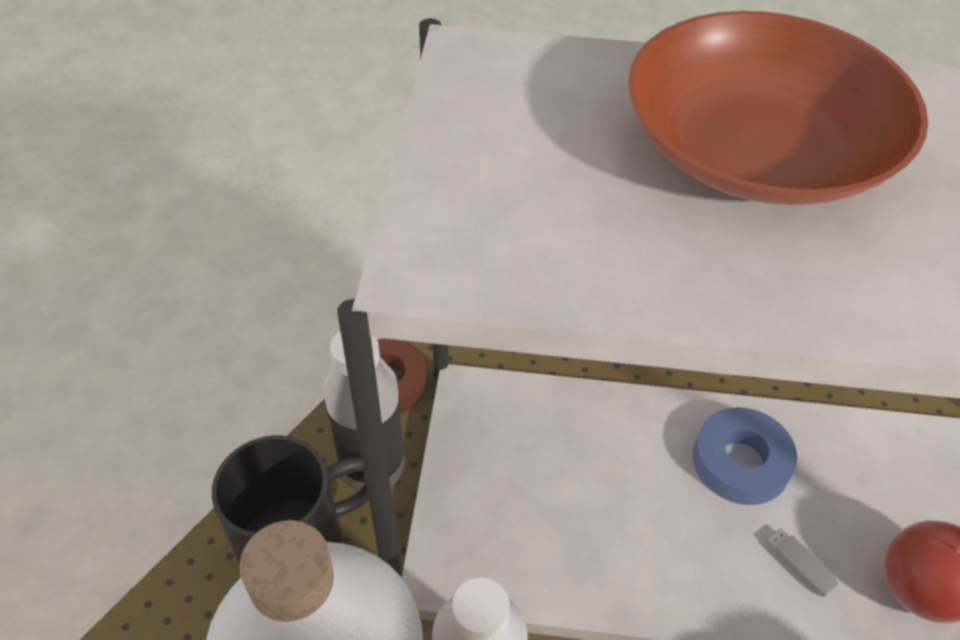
The z-distance from the camera to the bowl located at (776, 107) is 44.2 cm.
In camera coordinates, the spot at pixel (591, 638) has a depth of 60.3 cm.
The distance from the camera to the mug located at (280, 489) comes out to 65.0 cm.
The distance from the camera to the plug located at (802, 563) is 61.5 cm.
The distance between the lens and the spot at pixel (856, 491) is 66.1 cm.
From where the picture was taken, the spot at pixel (528, 610) is about 60.2 cm away.
The estimated depth of the spot at pixel (74, 312) from the camera is 159.8 cm.
